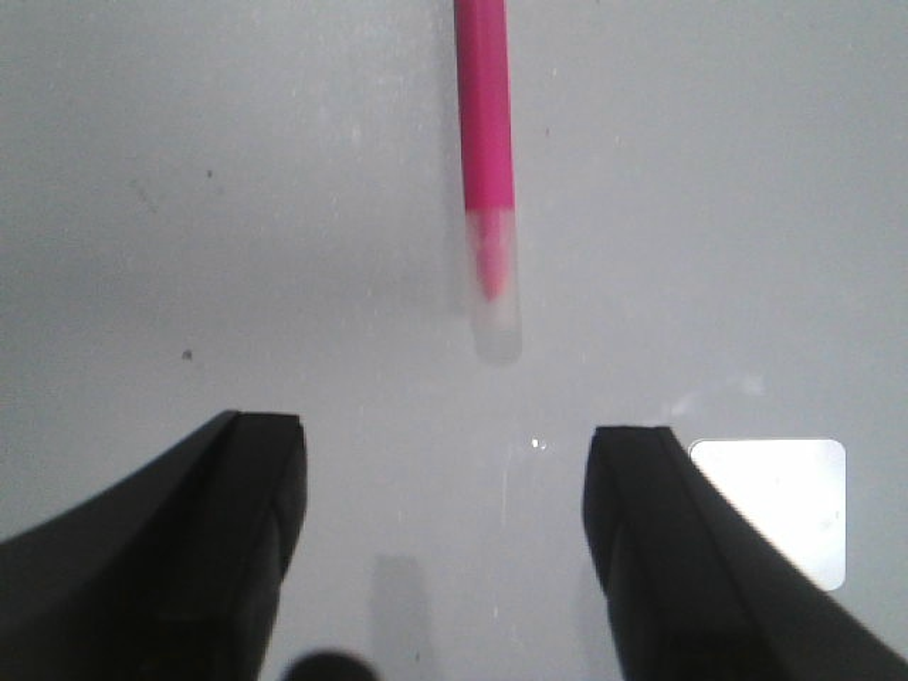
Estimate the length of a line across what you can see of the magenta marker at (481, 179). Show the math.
True size ≈ 1.6 cm
Edge pixels: (462, 180), (512, 178)
Size in pixels = √((512 - 462)² + (180 - 178)²) = 50 px
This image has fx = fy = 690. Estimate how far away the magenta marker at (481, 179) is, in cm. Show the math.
Depth = focal length · true size / size in pixels = 690 · 1.6 / 50 = 22.1 cm
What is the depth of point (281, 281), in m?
0.223
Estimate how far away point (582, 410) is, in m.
0.220
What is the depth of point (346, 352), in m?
0.222
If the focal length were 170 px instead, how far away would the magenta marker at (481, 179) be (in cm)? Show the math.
Depth = focal length · true size / size in pixels = 170 · 1.6 / 50 = 5.4 cm
